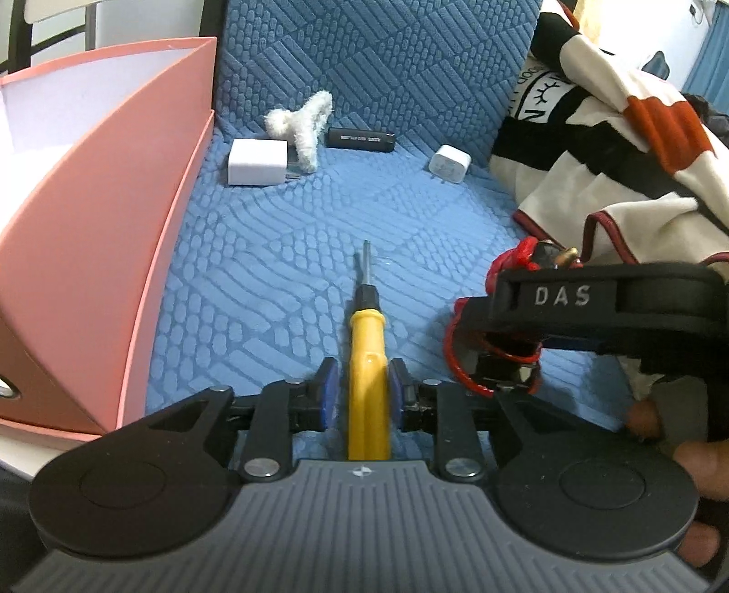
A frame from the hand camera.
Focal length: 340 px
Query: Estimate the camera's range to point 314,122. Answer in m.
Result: 0.338
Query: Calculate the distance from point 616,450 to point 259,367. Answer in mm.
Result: 166
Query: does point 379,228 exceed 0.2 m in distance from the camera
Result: yes
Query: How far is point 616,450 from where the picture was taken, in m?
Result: 0.053
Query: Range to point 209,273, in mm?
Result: 211
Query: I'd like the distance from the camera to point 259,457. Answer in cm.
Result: 6.3
